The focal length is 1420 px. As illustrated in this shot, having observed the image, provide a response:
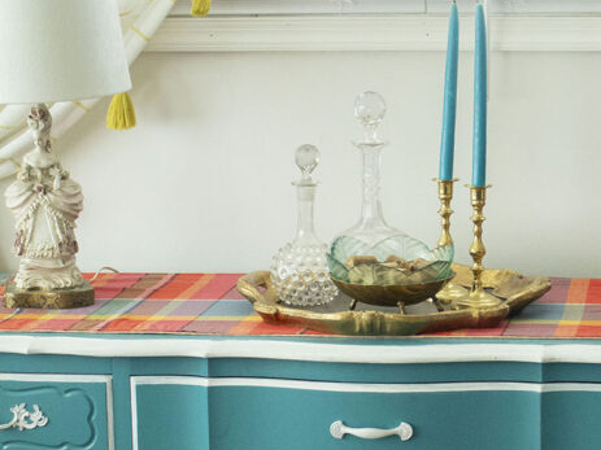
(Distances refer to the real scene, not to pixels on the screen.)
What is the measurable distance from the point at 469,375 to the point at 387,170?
2.21ft

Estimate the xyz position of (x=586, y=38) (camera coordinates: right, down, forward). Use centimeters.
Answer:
(51, -33, 253)

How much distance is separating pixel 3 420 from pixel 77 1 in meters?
0.66

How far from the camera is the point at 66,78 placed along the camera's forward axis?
224 cm

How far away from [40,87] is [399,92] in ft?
2.29

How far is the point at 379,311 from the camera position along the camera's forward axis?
2151 mm

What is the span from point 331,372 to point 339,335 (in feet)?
0.22

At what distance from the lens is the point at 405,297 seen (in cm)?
216

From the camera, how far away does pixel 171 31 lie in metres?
2.65

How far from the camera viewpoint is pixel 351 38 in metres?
2.60

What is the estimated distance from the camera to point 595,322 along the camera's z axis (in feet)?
7.09

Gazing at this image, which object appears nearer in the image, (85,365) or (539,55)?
(85,365)

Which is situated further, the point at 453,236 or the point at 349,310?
the point at 453,236

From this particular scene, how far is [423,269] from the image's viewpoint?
2.17 meters

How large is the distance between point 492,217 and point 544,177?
0.12 m

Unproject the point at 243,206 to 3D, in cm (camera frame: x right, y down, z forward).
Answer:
(-11, -3, 271)

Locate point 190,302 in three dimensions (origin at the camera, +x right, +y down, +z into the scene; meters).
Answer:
(-0.18, 0.13, 2.39)

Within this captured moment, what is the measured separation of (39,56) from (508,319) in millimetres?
830

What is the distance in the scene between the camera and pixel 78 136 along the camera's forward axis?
9.01 feet

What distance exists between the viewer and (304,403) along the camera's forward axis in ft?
6.92

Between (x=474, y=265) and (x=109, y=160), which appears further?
(x=109, y=160)
